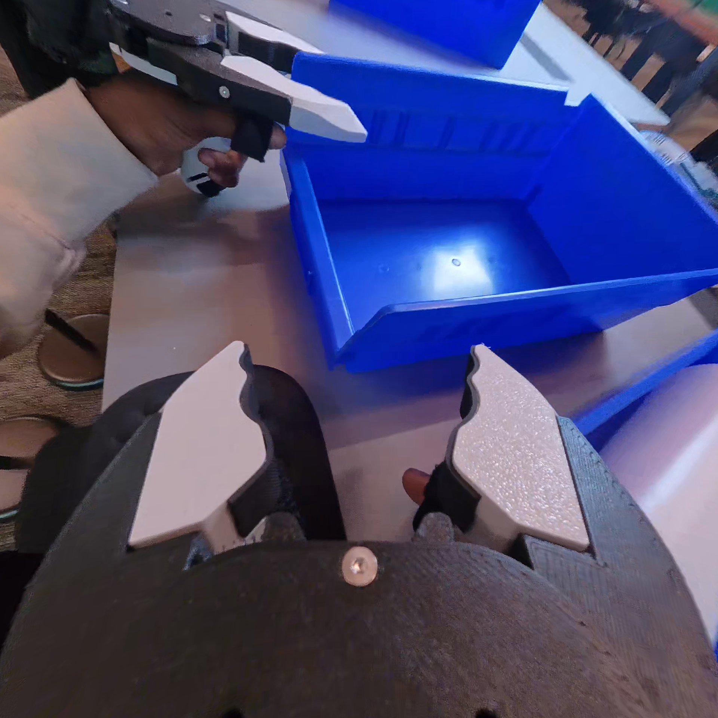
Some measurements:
Pixel column 20, row 611 sits 4.7 centimetres from the camera.
When pixel column 497, row 513 and pixel column 366, row 242 are compared by distance to the camera, the closer is pixel column 497, row 513.
From where the picture was taken, pixel column 161, row 59 is about 15.9 centimetres away.
Seen from the camera, pixel column 114, row 465 lies at a depth of 7.1 centimetres.
